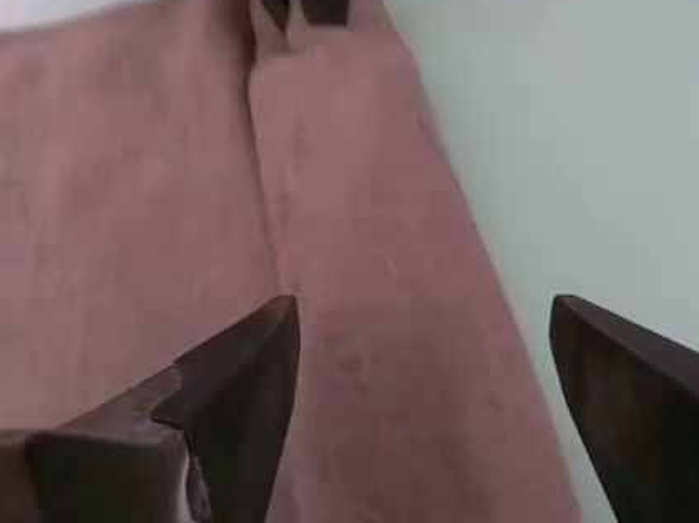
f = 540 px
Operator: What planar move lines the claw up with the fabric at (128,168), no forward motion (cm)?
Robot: left: 11.4 cm; up: 0.3 cm
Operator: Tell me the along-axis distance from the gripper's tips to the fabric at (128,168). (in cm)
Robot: 12.4 cm
